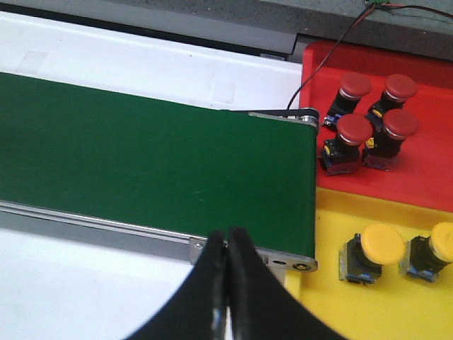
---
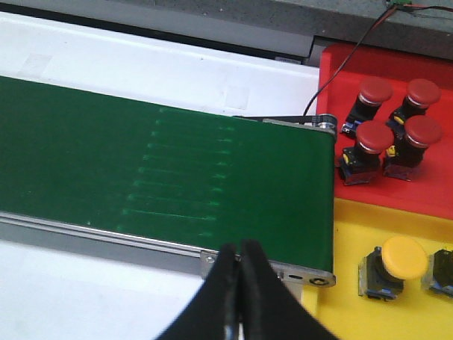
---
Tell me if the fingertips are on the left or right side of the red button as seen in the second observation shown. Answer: left
